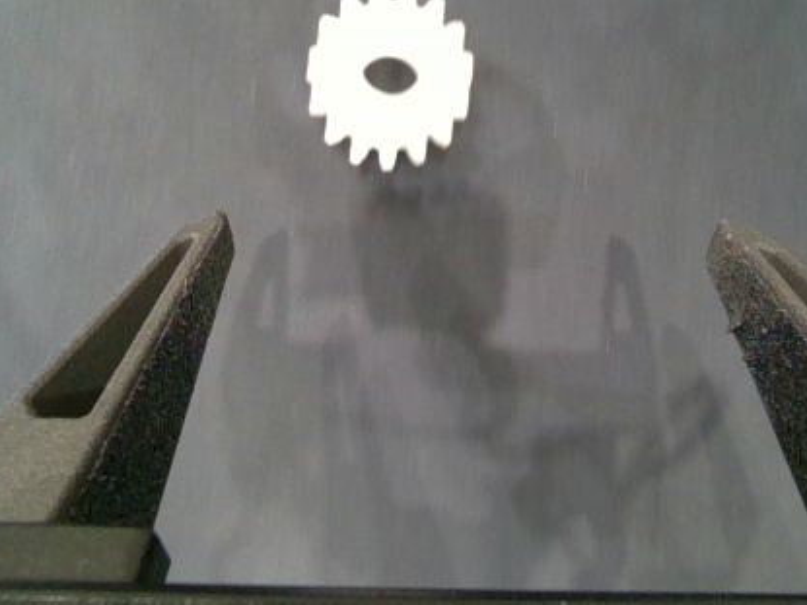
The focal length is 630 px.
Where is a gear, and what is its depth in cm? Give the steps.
Location: (389, 32)
Edge pixels: (308, 75), (471, 75)
Span in the image = 471 - 308 = 163 px
Real span ≈ 4.2 cm
Distance = focal length · real span / span in the image = 630 · 4.2 / 163 = 16.2 cm
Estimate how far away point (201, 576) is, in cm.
19.3
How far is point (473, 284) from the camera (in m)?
0.191
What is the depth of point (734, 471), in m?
0.200
